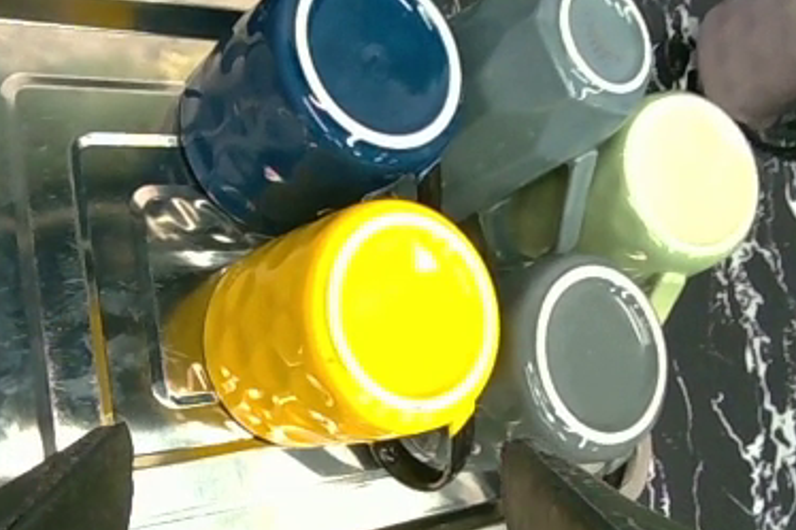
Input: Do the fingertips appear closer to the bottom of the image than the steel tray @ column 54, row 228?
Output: yes
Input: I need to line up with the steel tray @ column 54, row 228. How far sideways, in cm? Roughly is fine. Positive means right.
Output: -10
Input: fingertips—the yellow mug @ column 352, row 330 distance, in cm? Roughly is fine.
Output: 12
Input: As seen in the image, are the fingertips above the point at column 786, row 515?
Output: yes
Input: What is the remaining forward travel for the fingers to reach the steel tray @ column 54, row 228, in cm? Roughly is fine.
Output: 15
